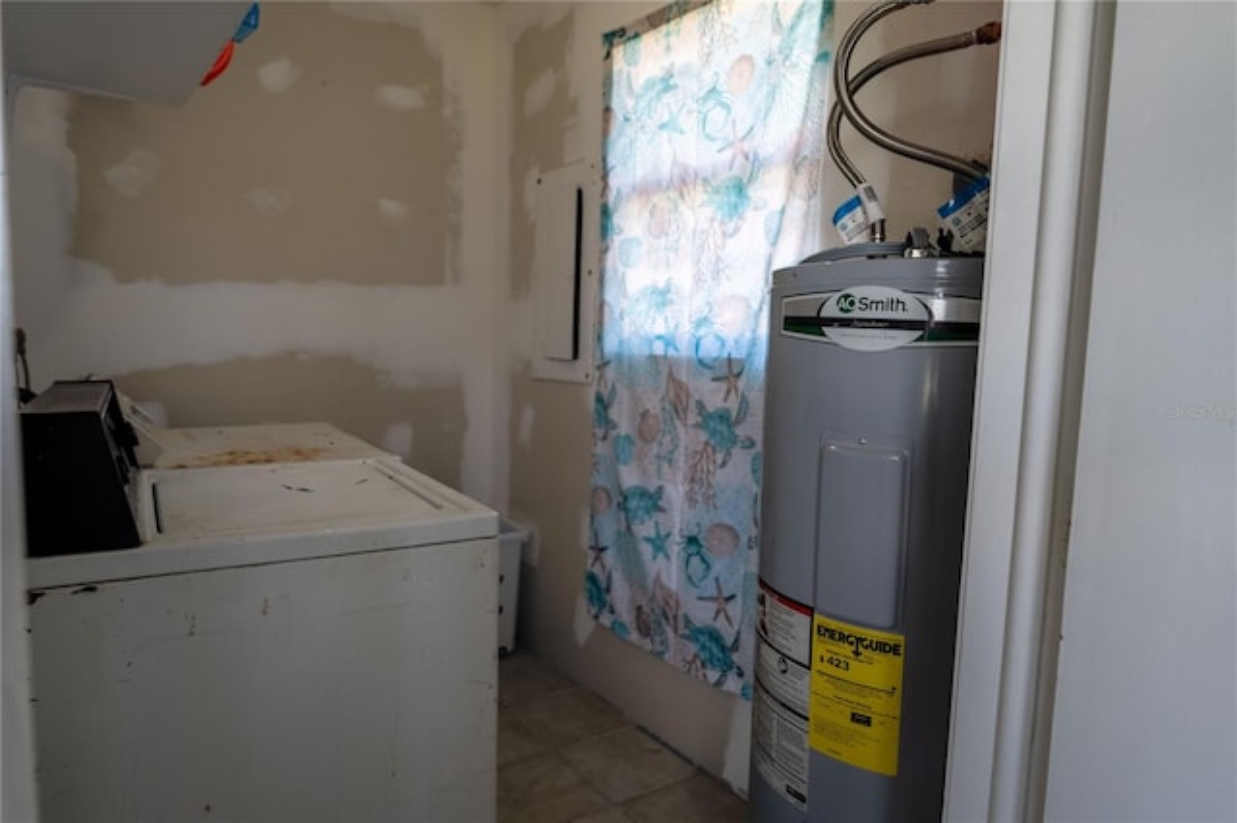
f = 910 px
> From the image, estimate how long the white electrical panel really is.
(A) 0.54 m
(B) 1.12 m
A
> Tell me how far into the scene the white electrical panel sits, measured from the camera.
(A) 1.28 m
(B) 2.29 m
B
